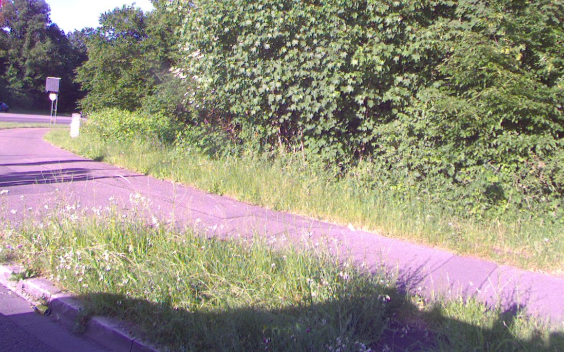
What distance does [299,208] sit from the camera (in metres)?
8.38

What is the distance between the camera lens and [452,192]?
28.7 feet

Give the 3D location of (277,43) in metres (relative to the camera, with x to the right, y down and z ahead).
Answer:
(-0.10, -2.89, 10.72)

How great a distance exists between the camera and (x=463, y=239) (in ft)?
24.6

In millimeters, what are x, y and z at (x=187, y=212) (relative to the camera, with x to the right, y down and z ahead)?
(-1486, 550, 7573)

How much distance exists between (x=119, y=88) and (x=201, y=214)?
71.1 feet

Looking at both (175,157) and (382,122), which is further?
(175,157)

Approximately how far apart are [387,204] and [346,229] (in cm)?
162

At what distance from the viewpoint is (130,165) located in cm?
1192

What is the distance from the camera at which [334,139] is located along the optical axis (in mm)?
11027

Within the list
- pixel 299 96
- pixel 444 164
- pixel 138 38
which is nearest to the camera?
pixel 444 164

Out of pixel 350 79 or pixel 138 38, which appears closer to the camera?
pixel 350 79

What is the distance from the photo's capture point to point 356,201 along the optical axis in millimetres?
8851

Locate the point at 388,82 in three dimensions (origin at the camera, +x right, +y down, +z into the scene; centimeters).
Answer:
(210, -178, 939)

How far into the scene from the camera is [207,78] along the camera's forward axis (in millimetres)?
12792

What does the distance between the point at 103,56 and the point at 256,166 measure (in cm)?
1967

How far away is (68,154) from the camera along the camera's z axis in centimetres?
1451

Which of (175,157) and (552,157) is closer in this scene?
(552,157)

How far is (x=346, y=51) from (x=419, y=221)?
3581mm

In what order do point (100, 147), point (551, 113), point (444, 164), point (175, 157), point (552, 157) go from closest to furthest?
1. point (551, 113)
2. point (552, 157)
3. point (444, 164)
4. point (175, 157)
5. point (100, 147)

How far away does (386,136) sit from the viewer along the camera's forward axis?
8.97 metres

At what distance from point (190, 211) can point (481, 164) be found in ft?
17.6

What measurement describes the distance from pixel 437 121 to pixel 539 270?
3495 millimetres
